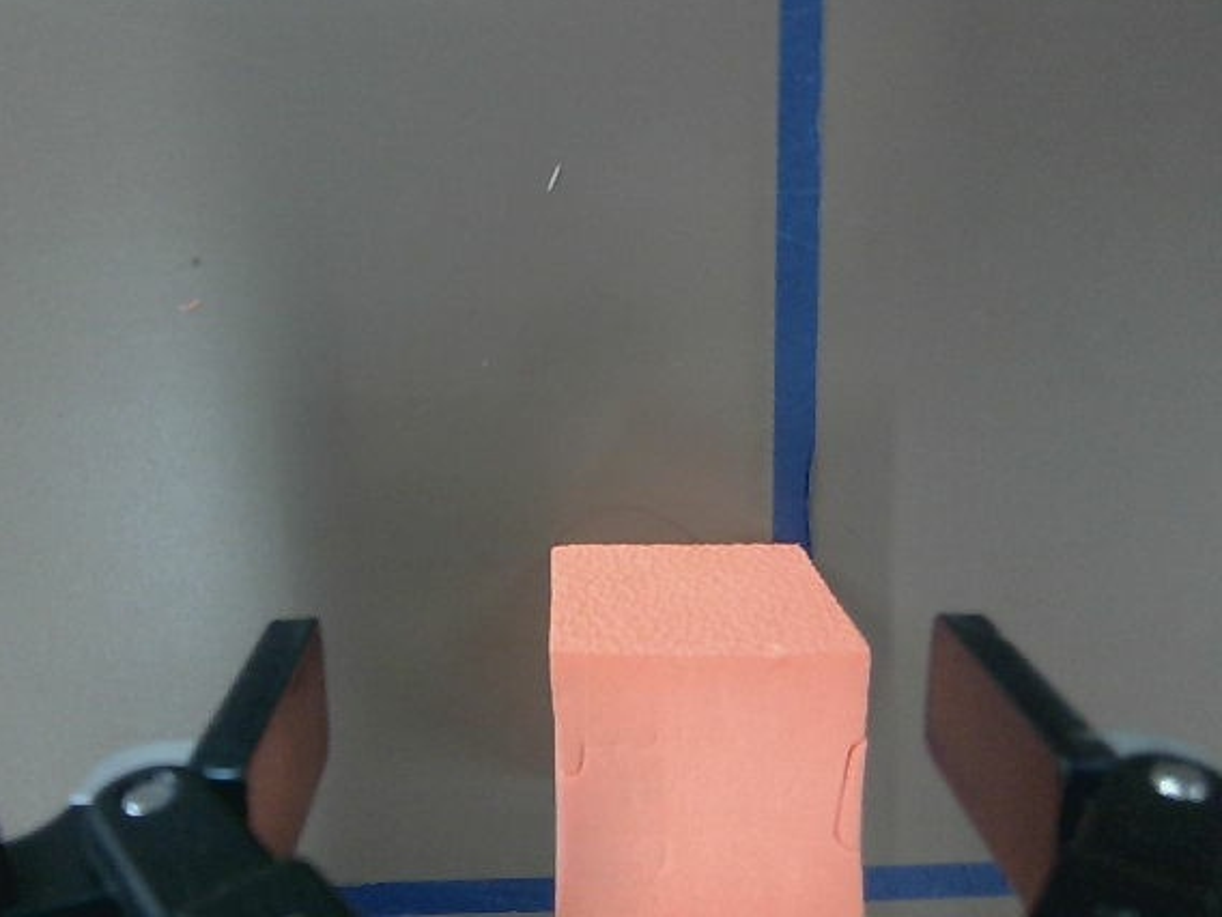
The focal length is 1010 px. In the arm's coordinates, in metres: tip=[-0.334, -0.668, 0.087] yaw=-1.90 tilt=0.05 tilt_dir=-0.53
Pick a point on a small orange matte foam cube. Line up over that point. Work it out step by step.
Small orange matte foam cube: pixel (708, 659)
Where the gripper would land: (603, 502)
Error right in the image ≈ 0.017 m
Error up in the image ≈ -0.014 m
Image right, in the arm's axes = (cos(yaw), sin(yaw)) = (cos(-1.90), sin(-1.90)) = (-0.323, -0.946)
Image up, in the arm's axes = (-sin(yaw), cos(yaw)) = (0.946, -0.323)
Move = error right × image right + error up × image up = 0.017 × (-0.323, -0.946) + (-0.014) × (0.946, -0.323) = (-0.019, -0.012) m
Goal = tip + move = (-0.334, -0.668) + (-0.019, -0.012) = (-0.353, -0.680) m
Distance to move = √((-0.019)² + (-0.012)²) = 0.022 m
Lined up already (within 0.02 m)? 0.022 ≥ 0.02, so no
